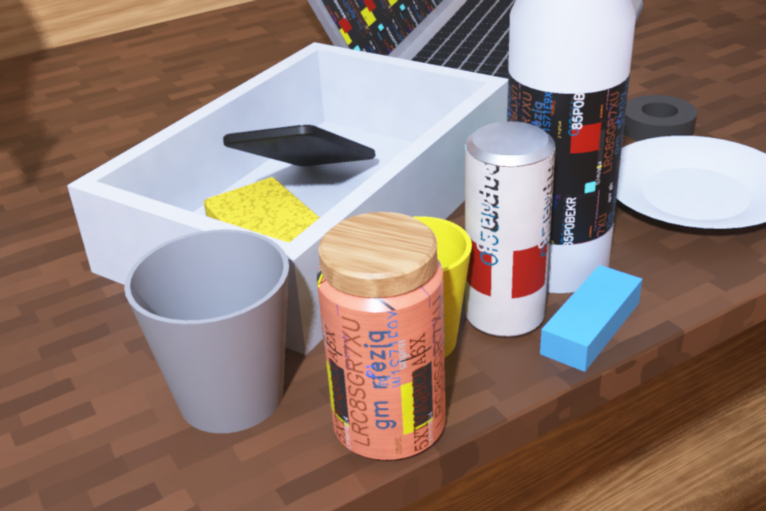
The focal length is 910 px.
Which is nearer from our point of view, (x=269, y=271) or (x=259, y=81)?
(x=269, y=271)

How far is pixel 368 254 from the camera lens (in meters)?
0.453

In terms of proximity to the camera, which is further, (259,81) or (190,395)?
(259,81)

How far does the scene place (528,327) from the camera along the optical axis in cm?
59.0

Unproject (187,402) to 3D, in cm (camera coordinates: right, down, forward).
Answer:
(-11.3, 8.5, 52.5)

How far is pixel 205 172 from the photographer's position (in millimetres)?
744

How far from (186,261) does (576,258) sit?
0.260 meters

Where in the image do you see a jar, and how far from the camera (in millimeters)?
[383, 334], 454 millimeters

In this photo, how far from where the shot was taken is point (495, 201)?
53.5cm

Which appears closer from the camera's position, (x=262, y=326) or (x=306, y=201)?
(x=262, y=326)

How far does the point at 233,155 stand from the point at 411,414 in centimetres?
35.7

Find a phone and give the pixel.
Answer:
(299, 145)

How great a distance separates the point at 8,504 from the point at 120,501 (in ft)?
0.206

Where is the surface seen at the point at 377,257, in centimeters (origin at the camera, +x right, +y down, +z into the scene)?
(-0.3, 0.1, 45.0)

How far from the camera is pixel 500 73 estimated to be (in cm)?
92.0

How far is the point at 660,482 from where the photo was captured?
1.361 m

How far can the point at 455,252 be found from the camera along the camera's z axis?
57.5 centimetres

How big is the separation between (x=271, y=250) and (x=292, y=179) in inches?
10.08

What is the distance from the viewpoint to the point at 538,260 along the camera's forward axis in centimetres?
56.5
